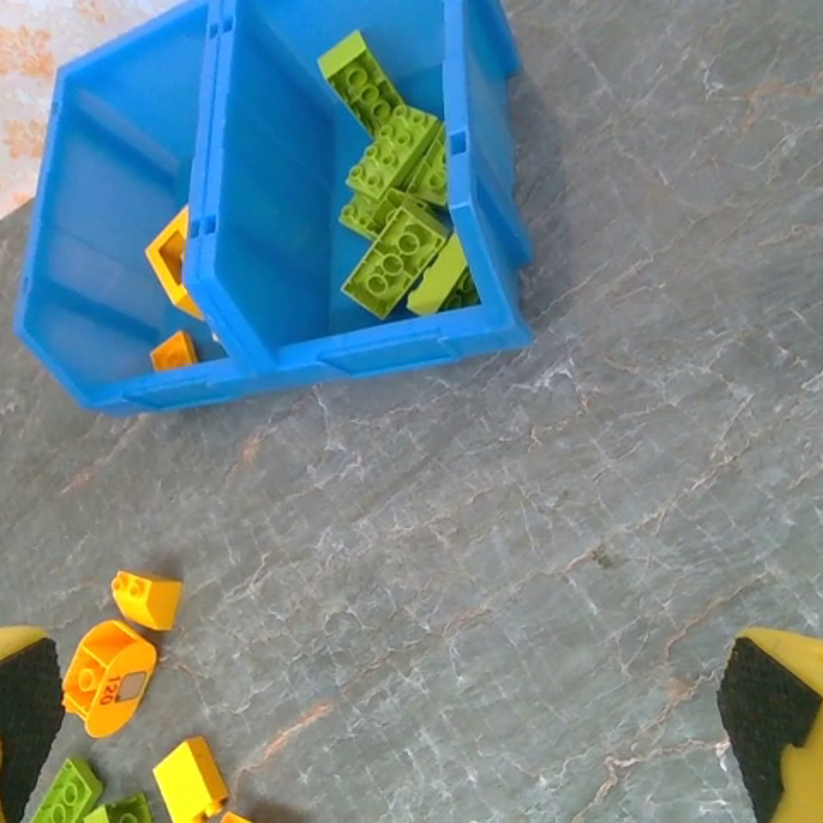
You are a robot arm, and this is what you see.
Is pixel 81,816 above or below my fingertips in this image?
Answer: below
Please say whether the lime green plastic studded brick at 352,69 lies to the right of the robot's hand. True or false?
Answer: false
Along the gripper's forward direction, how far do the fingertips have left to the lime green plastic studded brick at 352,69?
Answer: 0.390 m
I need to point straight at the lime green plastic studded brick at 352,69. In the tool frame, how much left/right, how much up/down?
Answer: 0.022 m left and 0.079 m up
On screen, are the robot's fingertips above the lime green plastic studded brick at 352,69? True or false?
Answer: false
